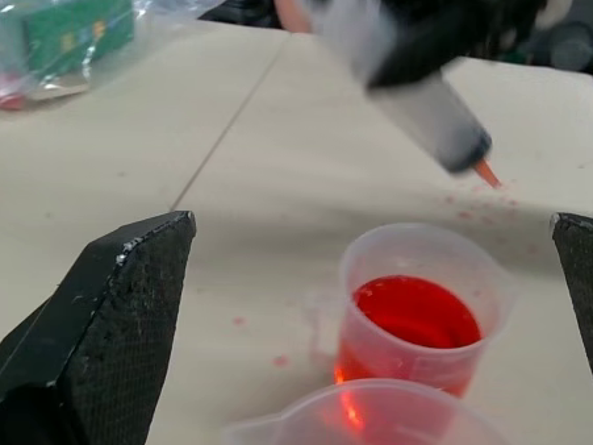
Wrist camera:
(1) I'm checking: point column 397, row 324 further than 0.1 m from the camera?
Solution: Yes.
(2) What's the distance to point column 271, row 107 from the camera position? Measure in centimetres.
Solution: 51.5
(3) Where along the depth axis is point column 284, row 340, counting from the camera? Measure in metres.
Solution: 0.302
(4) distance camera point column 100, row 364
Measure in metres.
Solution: 0.065
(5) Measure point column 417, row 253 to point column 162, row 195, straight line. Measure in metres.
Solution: 0.217
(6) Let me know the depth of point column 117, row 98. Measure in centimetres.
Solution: 50.8
